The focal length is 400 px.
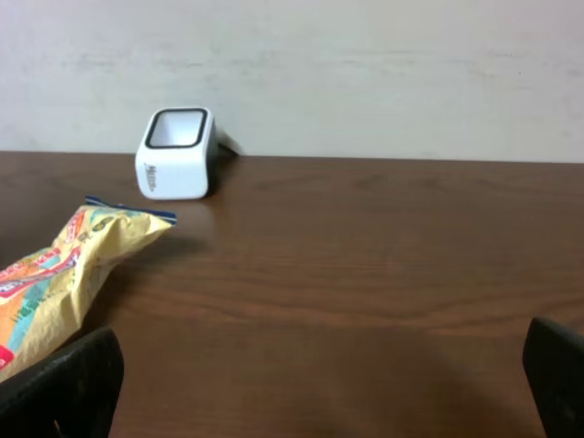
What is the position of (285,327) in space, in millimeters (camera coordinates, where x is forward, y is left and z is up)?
(320, 5, -88)

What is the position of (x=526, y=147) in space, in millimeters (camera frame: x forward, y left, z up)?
(561, -347, 105)

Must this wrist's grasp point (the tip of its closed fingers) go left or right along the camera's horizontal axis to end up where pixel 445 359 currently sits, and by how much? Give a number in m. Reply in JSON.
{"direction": "right", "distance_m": 0.107}

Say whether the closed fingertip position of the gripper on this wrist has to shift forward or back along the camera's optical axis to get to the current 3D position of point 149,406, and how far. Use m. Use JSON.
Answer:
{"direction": "forward", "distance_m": 0.174}

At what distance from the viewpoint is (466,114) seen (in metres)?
0.551

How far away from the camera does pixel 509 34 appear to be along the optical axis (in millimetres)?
491

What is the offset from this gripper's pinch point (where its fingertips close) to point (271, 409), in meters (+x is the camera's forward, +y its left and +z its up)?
(0.166, 0.018, -0.091)

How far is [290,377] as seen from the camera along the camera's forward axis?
0.920ft

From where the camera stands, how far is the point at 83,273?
313mm

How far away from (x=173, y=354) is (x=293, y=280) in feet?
0.398

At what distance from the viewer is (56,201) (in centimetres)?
53.4

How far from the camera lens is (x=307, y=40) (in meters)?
0.534

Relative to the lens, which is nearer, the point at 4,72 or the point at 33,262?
the point at 33,262

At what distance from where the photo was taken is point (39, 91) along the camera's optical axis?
0.635m

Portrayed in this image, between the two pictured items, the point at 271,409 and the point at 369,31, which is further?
the point at 369,31

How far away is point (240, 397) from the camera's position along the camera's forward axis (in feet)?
0.887

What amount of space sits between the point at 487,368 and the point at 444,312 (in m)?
0.058

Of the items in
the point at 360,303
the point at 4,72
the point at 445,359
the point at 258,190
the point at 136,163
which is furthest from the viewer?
the point at 4,72

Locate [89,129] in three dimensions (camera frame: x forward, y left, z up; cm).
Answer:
(65.5, 32.6, 14.5)

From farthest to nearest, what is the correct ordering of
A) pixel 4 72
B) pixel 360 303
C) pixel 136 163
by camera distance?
pixel 4 72
pixel 136 163
pixel 360 303

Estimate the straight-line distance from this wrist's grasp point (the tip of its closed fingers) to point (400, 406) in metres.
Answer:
0.195

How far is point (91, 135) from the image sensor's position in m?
0.660

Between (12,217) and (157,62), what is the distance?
0.281 metres

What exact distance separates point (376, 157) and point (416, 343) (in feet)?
1.191

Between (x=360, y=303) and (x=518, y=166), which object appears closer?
(x=360, y=303)

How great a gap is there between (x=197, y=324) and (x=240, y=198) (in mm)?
215

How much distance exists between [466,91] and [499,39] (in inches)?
2.92
